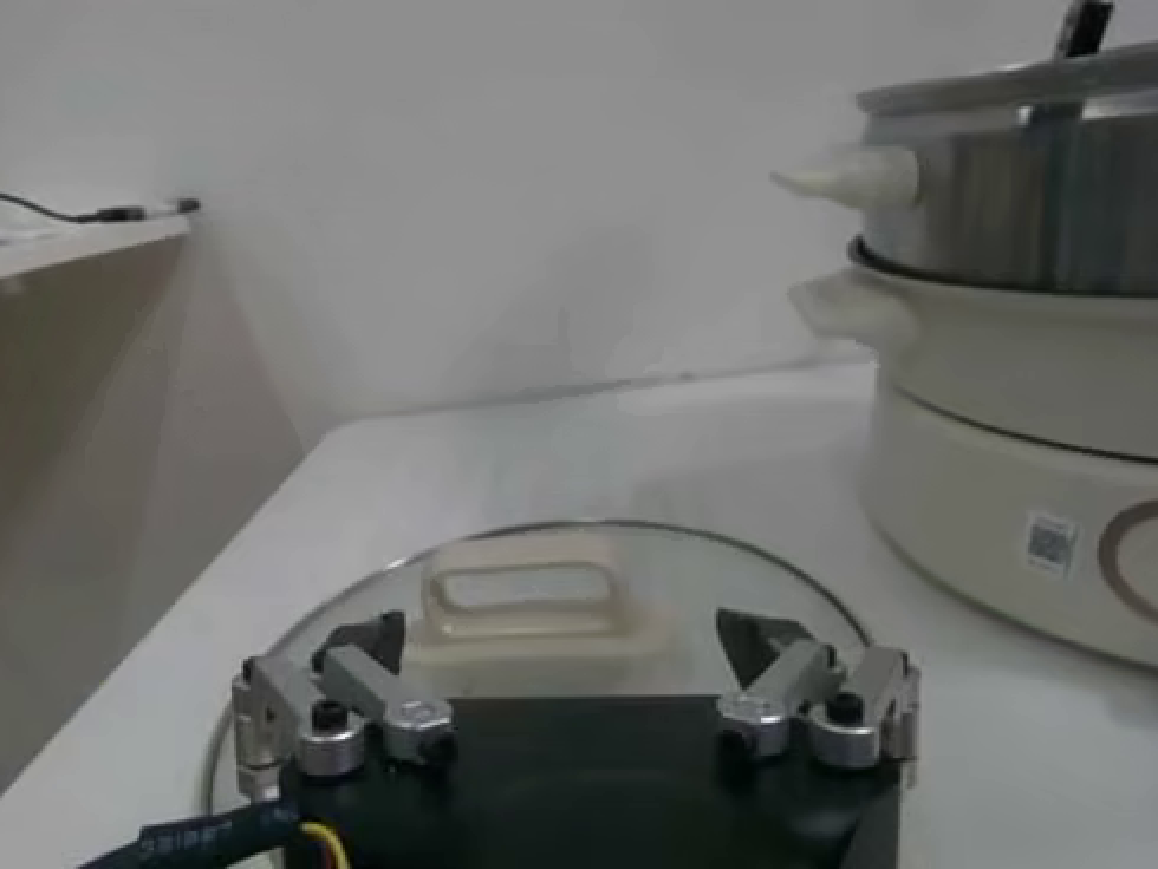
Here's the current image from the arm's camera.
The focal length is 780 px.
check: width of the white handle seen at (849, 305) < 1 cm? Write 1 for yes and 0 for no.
0

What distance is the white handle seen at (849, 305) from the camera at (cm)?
34.3 cm

